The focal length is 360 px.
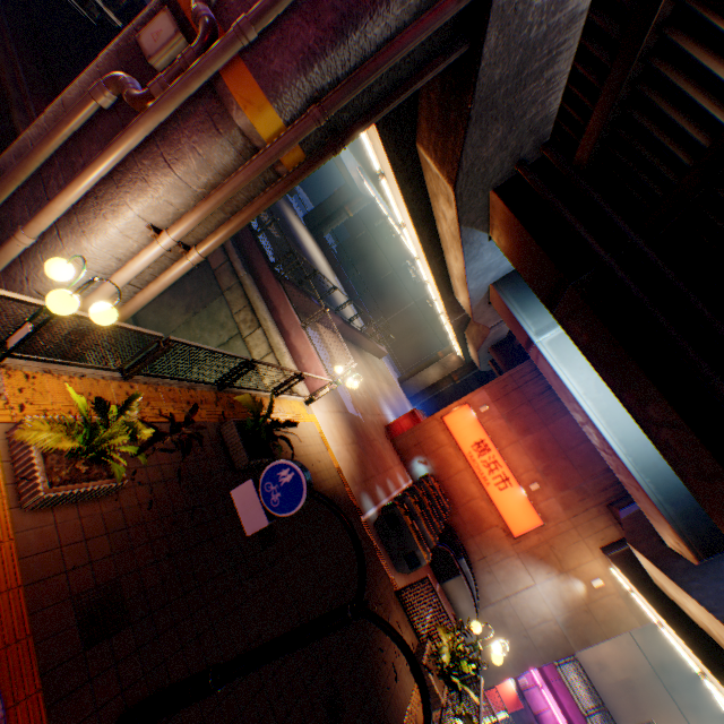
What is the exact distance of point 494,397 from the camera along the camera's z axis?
19062mm

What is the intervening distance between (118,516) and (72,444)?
1.62 metres

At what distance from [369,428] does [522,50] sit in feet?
50.5

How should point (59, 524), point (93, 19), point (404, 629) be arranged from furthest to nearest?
point (93, 19) > point (404, 629) > point (59, 524)

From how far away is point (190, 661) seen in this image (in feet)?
16.1

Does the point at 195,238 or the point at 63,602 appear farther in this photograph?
the point at 195,238

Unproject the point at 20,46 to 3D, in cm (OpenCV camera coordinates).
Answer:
(-2086, -1927, 2214)

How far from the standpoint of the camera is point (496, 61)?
4.78 metres

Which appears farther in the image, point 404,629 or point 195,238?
point 404,629

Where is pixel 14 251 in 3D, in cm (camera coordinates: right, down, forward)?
(-478, -152, 498)

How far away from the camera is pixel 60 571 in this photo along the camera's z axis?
4230 millimetres

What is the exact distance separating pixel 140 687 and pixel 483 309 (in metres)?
14.3

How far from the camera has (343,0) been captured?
13.4ft

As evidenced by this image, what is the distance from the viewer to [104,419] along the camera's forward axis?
14.9ft

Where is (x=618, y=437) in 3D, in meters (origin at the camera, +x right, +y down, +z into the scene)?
(7.53, 2.21, 10.63)

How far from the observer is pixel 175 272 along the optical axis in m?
5.66

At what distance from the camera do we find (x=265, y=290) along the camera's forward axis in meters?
15.2

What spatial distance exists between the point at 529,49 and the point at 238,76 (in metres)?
3.87

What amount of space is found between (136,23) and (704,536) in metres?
16.4

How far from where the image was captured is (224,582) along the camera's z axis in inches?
238

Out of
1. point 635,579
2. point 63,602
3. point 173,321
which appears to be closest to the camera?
point 63,602

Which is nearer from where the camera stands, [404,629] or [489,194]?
[489,194]

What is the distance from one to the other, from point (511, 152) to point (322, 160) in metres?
3.76
